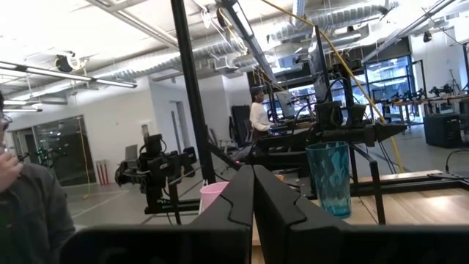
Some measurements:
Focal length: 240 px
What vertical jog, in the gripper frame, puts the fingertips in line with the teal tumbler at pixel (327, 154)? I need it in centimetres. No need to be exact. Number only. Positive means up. -16
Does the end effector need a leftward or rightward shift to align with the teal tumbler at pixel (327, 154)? right
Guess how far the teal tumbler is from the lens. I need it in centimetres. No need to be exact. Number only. 49
